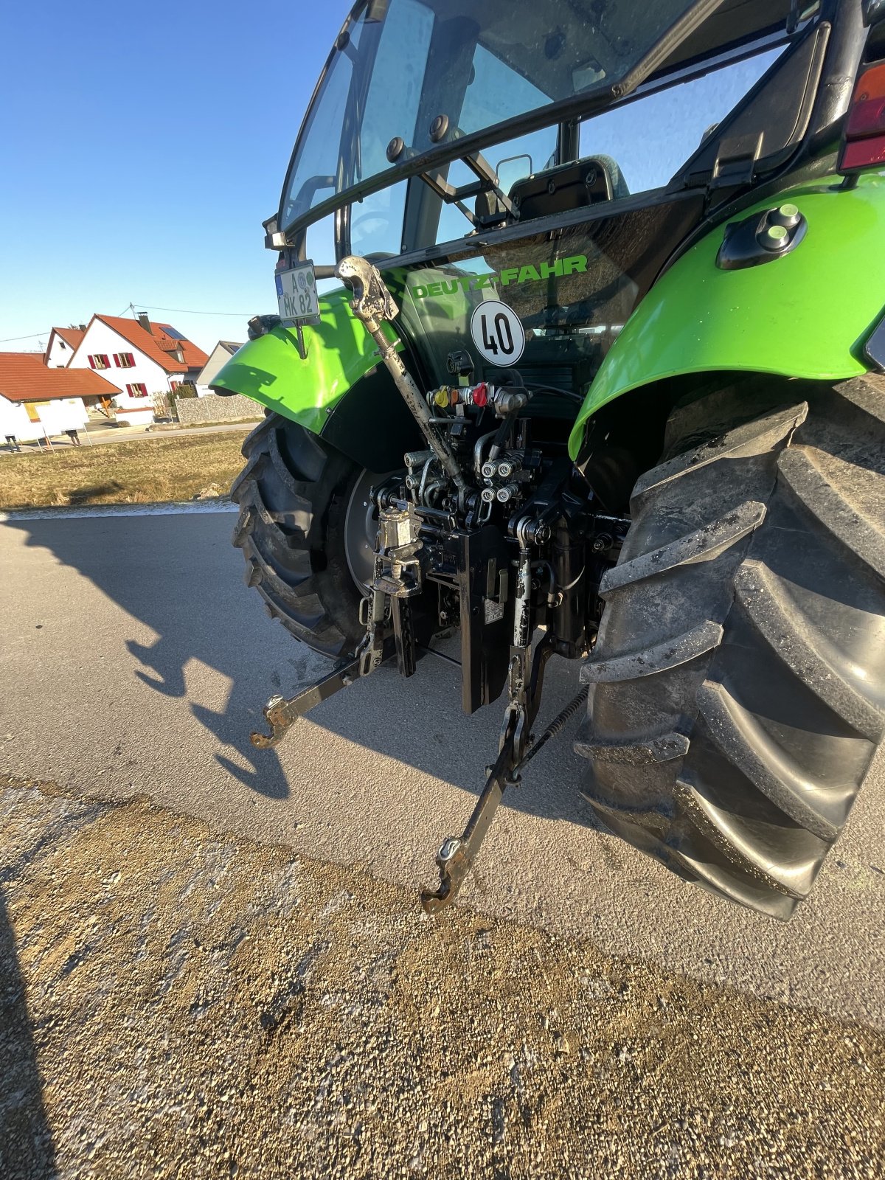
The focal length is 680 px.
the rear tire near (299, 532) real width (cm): 56.9
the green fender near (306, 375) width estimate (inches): 18.8
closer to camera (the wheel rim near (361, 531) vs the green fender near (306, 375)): green fender
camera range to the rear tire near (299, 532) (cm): 336.2
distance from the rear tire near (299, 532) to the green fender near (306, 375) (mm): 751
